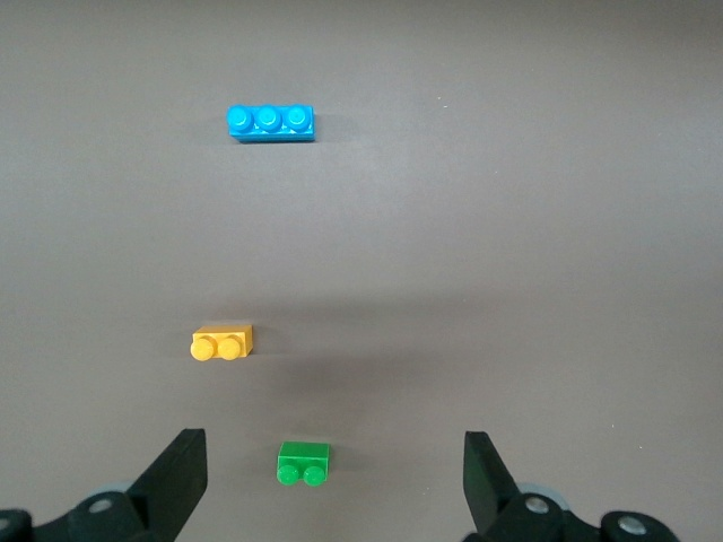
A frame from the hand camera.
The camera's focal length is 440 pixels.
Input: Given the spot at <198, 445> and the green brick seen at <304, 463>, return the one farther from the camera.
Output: The green brick seen at <304, 463>.
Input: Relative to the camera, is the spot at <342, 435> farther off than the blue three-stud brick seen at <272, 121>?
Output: Yep.
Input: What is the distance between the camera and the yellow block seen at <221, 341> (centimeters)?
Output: ~50.6 centimeters.
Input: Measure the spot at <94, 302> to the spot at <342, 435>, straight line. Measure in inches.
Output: ~14.3 inches.
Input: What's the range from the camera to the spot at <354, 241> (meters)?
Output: ~0.553 meters.
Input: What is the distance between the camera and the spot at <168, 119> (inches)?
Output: ~20.6 inches.
